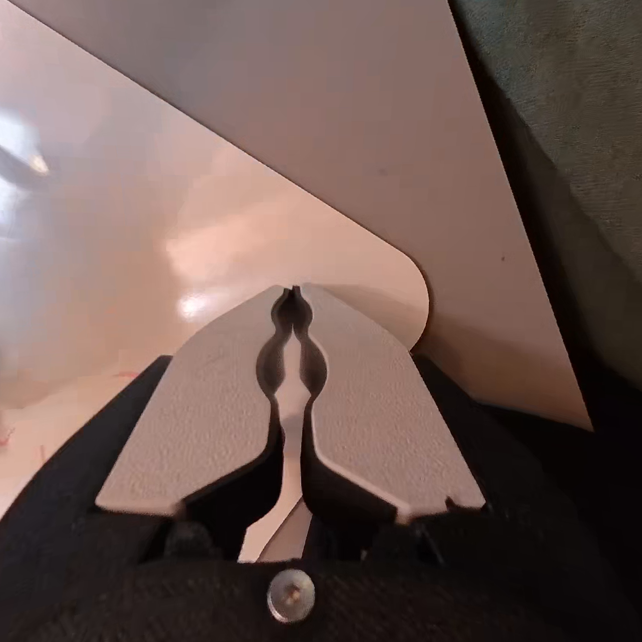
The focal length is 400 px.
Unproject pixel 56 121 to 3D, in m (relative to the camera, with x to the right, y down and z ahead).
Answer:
(-0.115, -0.086, 0.167)

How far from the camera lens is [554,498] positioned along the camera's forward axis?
0.225 ft

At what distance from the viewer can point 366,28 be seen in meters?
0.142

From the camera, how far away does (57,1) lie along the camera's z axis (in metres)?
0.165

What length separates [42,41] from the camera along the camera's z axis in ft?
0.549

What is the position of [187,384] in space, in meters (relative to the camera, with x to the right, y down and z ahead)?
(-0.029, 0.014, 0.086)

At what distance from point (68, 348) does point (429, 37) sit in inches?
7.27

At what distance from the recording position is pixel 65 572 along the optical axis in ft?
0.174

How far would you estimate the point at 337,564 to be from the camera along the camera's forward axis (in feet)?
0.176

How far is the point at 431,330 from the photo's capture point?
141 millimetres

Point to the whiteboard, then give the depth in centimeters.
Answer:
(125, 214), 16.2 centimeters

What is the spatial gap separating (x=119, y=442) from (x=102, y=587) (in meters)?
0.027

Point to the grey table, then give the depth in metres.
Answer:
(229, 22), 0.151 metres

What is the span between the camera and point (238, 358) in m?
0.094
